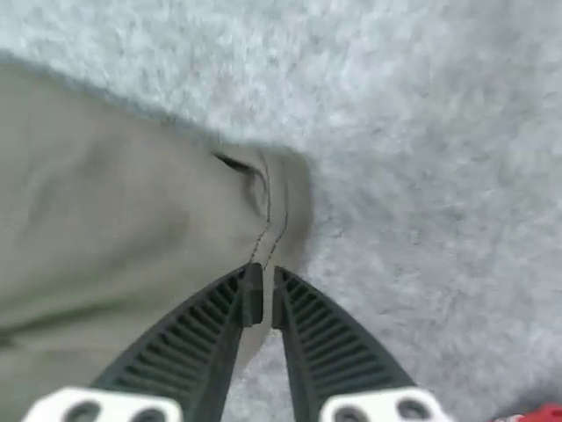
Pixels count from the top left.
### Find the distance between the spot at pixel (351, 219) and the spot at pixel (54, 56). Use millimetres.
about 128mm

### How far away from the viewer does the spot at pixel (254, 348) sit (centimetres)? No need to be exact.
about 17cm

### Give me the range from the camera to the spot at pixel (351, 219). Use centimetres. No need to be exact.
about 17cm

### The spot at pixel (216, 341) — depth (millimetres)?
about 94mm

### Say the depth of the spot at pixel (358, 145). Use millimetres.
about 159mm

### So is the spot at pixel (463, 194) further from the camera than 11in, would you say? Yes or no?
no

